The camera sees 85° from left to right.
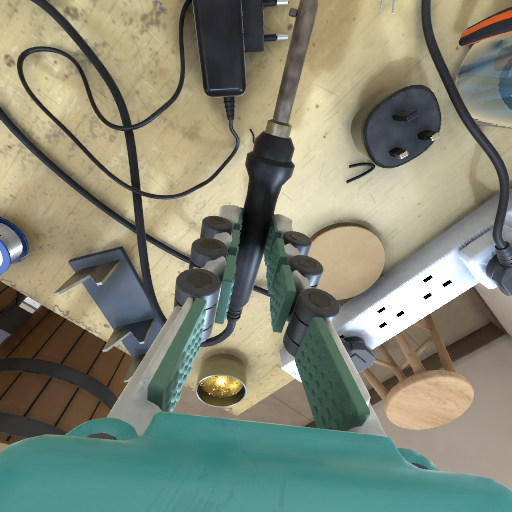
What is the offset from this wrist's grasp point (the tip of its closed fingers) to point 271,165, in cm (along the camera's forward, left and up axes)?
(-2.0, -0.9, 3.5)

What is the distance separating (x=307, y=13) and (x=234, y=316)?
161 millimetres

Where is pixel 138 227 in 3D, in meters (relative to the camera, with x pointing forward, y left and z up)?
(0.199, 0.084, 0.020)

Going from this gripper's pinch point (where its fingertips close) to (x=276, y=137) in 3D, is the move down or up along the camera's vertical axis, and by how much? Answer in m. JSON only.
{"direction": "up", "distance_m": 0.047}

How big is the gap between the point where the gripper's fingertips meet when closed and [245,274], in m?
0.025

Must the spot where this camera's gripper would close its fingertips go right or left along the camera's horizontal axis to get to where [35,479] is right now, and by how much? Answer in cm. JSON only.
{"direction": "left", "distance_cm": 2.4}

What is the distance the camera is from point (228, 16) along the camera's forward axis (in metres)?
0.180

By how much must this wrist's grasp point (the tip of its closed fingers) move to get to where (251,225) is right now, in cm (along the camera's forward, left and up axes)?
(0.0, 0.1, 0.9)

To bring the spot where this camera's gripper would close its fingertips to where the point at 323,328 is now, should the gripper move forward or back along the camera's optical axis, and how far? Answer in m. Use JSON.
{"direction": "back", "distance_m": 0.063}

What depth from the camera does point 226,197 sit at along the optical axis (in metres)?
0.264

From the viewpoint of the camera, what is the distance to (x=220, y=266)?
106 mm

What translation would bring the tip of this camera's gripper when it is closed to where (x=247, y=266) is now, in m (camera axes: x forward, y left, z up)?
(0.013, 0.004, -0.014)

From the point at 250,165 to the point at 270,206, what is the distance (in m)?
0.024

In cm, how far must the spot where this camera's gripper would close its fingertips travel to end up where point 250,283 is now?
3.3

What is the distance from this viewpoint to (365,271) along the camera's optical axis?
0.295 meters

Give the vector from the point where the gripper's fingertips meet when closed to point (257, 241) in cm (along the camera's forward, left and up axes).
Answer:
(0.5, -0.2, 0.1)

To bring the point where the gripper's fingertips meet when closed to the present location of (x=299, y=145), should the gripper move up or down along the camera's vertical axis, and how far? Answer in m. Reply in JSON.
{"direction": "up", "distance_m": 0.090}

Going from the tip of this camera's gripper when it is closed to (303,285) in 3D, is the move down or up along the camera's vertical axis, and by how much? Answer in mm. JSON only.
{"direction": "down", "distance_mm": 19}

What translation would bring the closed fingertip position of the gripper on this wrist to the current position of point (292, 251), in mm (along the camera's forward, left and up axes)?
(-24, -18, -5)
